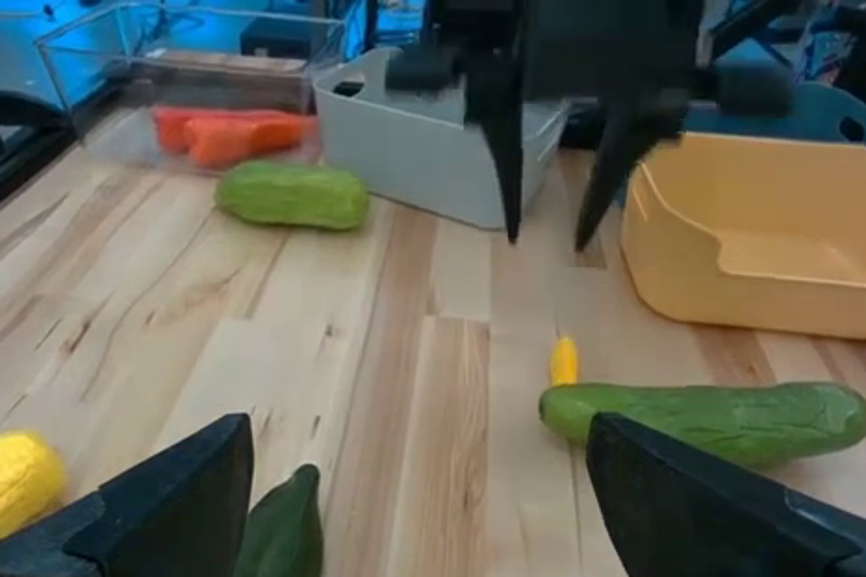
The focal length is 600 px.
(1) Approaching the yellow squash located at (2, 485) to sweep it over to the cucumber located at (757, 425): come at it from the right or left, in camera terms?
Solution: left
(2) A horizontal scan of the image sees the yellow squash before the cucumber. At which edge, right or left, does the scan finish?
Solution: right
